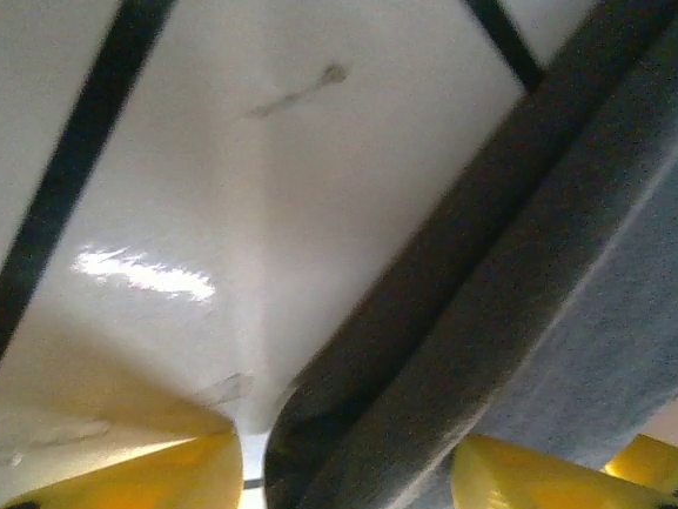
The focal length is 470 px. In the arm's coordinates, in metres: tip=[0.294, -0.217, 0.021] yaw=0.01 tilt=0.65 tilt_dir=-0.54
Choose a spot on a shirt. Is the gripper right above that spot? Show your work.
Shirt: at (495, 329)
Where the gripper would land: (346, 454)
Gap right in the picture ≈ 0.024 m
Gap up in the picture ≈ 0.031 m
Picture right, in the arm's axes = (cos(yaw), sin(yaw)) = (cos(0.01), sin(0.01)) = (1.000, 0.010)
Picture up, in the arm's axes = (-sin(yaw), cos(yaw)) = (-0.010, 1.000)
Move = gap right × picture right + gap up × picture up = 0.024 × (1.000, 0.010) + 0.031 × (-0.010, 1.000) = (0.024, 0.031) m
Goal = tip + move = (0.294, -0.217) + (0.024, 0.031) = (0.318, -0.186) m
Length of the move = √(0.024² + 0.031²) = 0.039 m
Lined up (within 0.02 m)? 0.039 ≥ 0.02, so no
